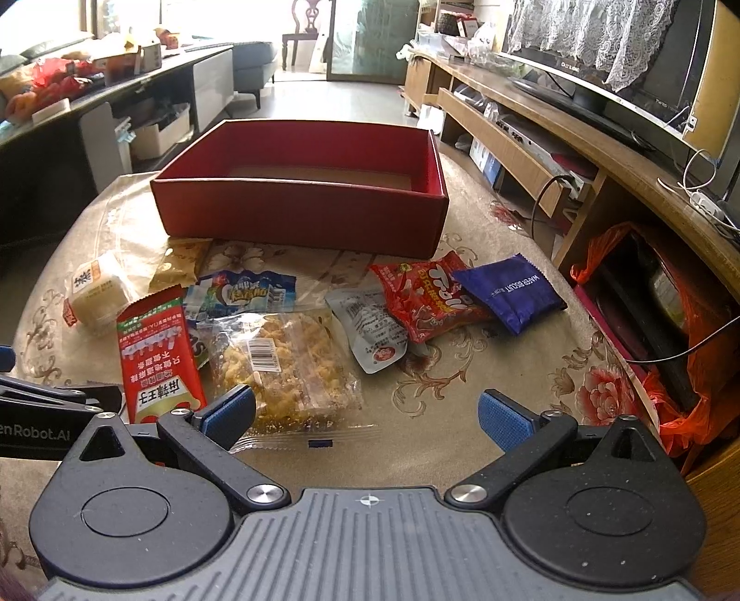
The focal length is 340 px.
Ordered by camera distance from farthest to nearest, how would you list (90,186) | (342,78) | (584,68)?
1. (342,78)
2. (584,68)
3. (90,186)

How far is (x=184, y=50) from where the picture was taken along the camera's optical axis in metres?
1.131

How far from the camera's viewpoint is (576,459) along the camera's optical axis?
7.5cm

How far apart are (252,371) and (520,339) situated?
0.667 ft

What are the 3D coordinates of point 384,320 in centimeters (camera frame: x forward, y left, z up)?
(24.1, -1.0, -0.4)

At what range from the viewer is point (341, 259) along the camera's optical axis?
305 mm

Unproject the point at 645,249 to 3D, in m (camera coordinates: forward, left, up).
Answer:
(0.366, -0.388, 0.091)

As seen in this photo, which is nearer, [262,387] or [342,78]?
[262,387]

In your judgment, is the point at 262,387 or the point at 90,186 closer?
the point at 262,387

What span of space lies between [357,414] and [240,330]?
0.091 m

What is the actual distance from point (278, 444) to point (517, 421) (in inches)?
5.77

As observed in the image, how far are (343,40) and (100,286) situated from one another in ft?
8.972

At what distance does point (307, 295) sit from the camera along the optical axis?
27.4cm

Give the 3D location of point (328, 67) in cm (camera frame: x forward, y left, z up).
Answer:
(211.2, 31.8, 186.5)

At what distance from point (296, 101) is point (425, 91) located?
86.4cm

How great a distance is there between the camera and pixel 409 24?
6.534ft

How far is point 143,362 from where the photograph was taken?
19.1cm

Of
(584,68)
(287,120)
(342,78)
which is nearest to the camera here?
(287,120)

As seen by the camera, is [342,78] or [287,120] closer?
[287,120]

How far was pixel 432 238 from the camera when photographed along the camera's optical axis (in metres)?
0.294

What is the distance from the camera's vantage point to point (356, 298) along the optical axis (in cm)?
26.5

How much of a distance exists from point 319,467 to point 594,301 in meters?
0.467

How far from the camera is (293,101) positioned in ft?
5.399
